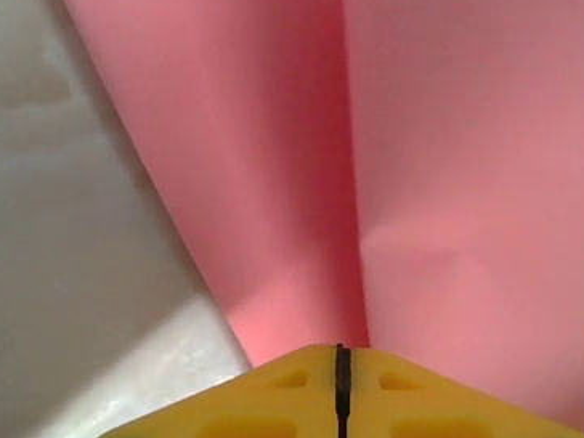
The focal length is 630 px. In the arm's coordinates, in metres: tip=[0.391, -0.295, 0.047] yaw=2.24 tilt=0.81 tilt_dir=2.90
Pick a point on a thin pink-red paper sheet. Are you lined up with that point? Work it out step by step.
Thin pink-red paper sheet: pixel (384, 103)
Where the gripper would land, going straight down: (248, 338)
Offset right in the image ≈ 0.011 m
Offset up in the image ≈ 0.043 m
Image right, in the arm's axes = (cos(yaw), sin(yaw)) = (cos(2.24), sin(2.24)) = (-0.620, 0.784)
Image up, in the arm's axes = (-sin(yaw), cos(yaw)) = (-0.784, -0.620)
Move = offset right × image right + offset up × image up = 0.011 × (-0.620, 0.784) + 0.043 × (-0.784, -0.620) = (-0.041, -0.018) m
Target = tip + move = (0.391, -0.295) + (-0.041, -0.018) = (0.350, -0.313) m
Length of the move = √((-0.041)² + (-0.018)²) = 0.045 m
Lined up (within 0.02 m)? 0.045 ≥ 0.02, so no
